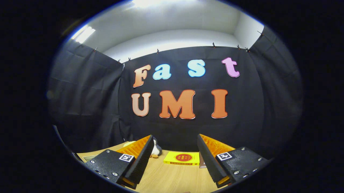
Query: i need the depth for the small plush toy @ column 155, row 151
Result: Estimated at 57.8 centimetres.
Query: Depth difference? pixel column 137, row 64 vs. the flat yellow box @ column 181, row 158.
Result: It's 66.5 centimetres farther away.
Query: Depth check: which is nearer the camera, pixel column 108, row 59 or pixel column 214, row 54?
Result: Pixel column 214, row 54 is in front.
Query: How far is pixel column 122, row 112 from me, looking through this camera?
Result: Looks like 107.4 centimetres.
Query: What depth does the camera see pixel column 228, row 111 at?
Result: The camera is 70.4 centimetres from pixel column 228, row 111.
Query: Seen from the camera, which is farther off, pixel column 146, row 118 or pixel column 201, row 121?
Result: The farther one is pixel column 146, row 118.
